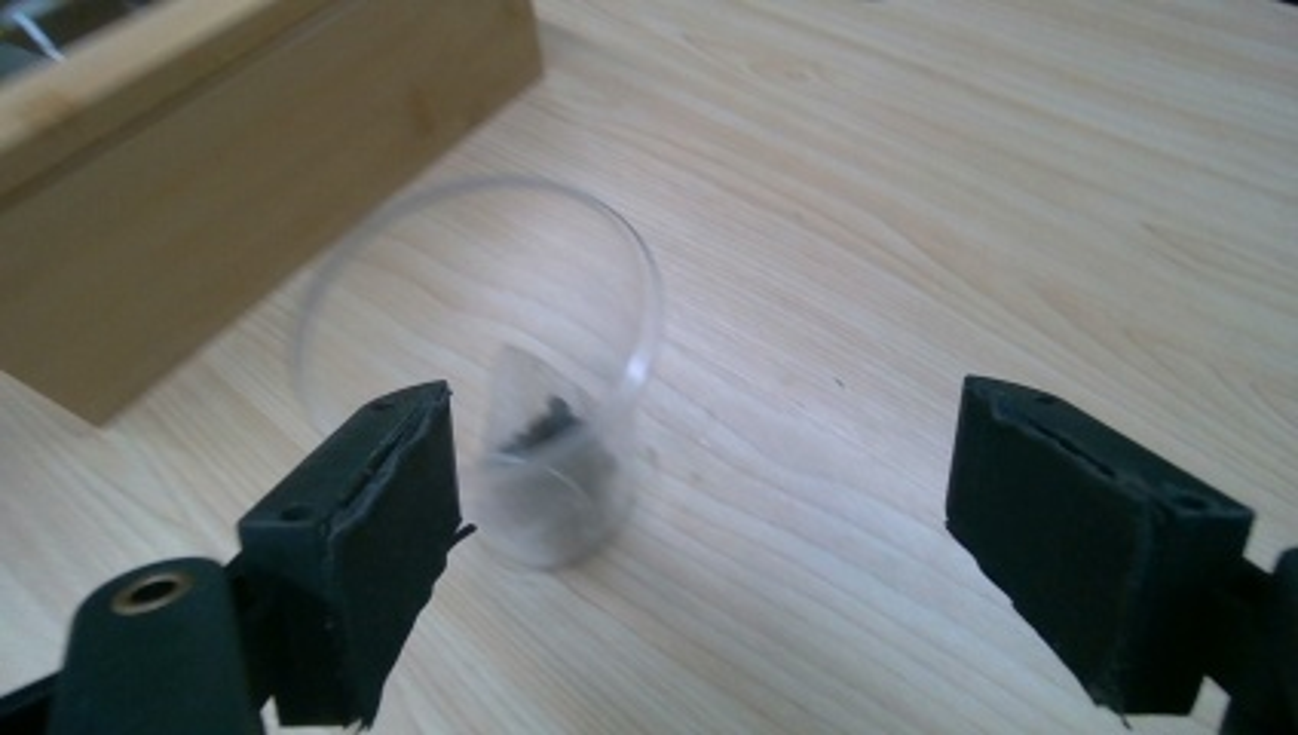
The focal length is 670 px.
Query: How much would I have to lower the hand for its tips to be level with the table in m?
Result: ~0.095 m.
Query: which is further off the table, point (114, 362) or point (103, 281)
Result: Point (103, 281).
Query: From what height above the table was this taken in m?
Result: ~0.195 m.
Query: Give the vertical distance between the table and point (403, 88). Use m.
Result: ~0.037 m.
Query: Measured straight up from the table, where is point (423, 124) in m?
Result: ~0.019 m.
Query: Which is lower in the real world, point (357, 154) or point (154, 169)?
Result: Point (357, 154).
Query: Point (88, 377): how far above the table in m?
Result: ~0.020 m.
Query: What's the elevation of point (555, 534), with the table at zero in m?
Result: ~0.000 m.
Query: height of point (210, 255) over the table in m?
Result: ~0.029 m.
